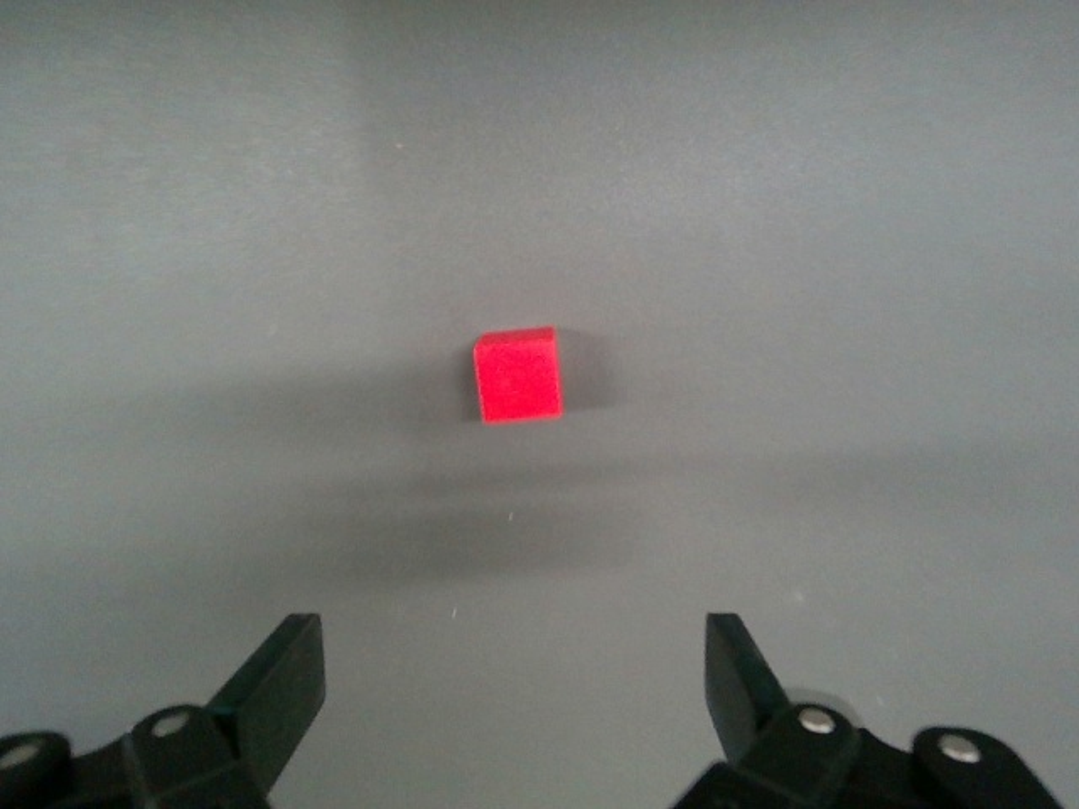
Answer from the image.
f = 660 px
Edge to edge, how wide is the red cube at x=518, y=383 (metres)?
0.035 m
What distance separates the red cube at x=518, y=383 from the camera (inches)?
11.3 in
